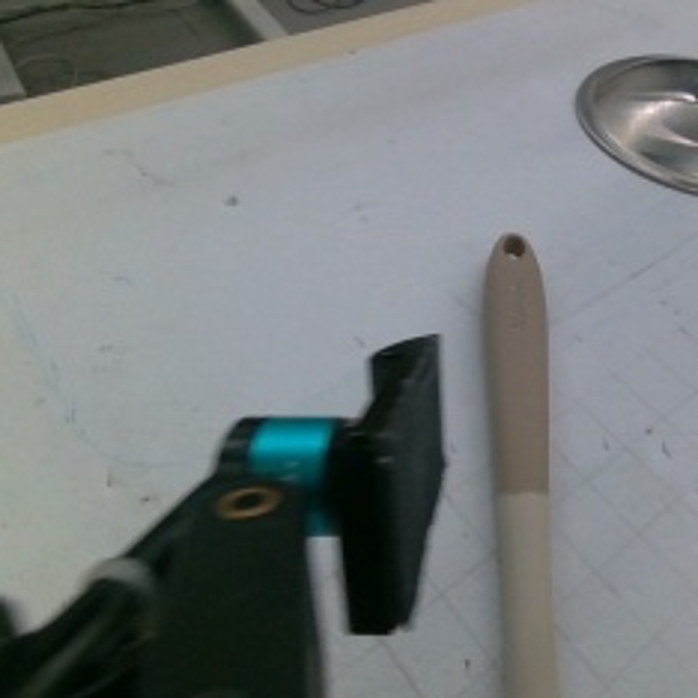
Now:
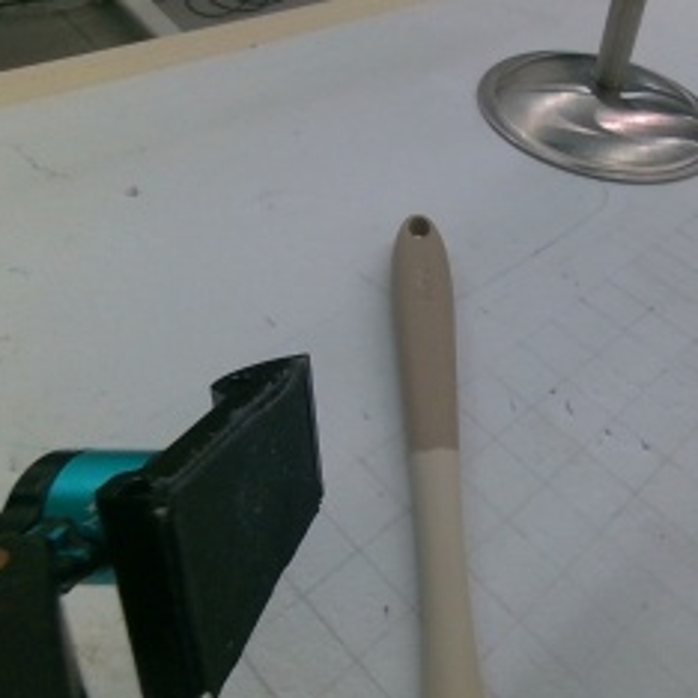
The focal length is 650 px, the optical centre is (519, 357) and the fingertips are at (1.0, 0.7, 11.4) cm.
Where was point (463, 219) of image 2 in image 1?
[559, 237]
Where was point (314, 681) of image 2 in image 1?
out of view
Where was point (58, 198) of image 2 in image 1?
[162, 206]
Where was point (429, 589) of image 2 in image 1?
[512, 644]
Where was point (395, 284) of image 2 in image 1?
[487, 307]
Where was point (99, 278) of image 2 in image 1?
[197, 290]
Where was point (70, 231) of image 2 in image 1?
[172, 240]
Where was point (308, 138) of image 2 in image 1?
[404, 148]
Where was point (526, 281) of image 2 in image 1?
[623, 307]
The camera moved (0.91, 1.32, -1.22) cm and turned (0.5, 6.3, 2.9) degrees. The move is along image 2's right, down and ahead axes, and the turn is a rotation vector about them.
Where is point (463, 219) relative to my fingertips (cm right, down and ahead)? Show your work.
In image 1: (559, 237)
Lens distortion: small
With the camera's turn undone = (559, 237) rotated by (-0.5, -6.3, -2.9) degrees = (482, 243)
Disparity in y = 243 - 219 = 24 px
Pixels from centre = 243 - 357 = -114 px
Depth = (focal length × move down - pixels from centre × move ahead) / disparity = (650 × 1.32 - (-114) × (-1.22)) / 24 = (858 - 139.08) / 24 = 718.92 / 24 = 30.0 cm
Right of the camera = (x - centre x) × depth / focal length = (463 - 519) × 30.0 / 650 = -2.6 cm
Down from the camera = (y - centre y) × depth / focal length = (219 - 357) × 30.0 / 650 = -6.4 cm
Offset = (right, down, depth) - fingertips = (-2.6, -6.4, 30.0) - (1.0, 0.7, 11.4) = (-3.6, -7.1, 18.6) cm
Between the fingers? no
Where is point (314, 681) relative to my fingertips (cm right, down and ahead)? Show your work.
In image 1: out of view, so can't triangulate
Depth ≈ 16.6 cm
Right of the camera = (x - centre x) × depth / focal length = (314 - 519) × 16.6 / 650 = -5.2 cm
Down from the camera = (y - centre y) × depth / focal length = (681 - 357) × 16.6 / 650 = 8.3 cm
Offset = (right, down, depth) - fingertips = (-5.2, 8.3, 16.6) - (1.0, 0.7, 11.4) = (-6.2, 7.6, 5.2) cm
Between the fingers? no
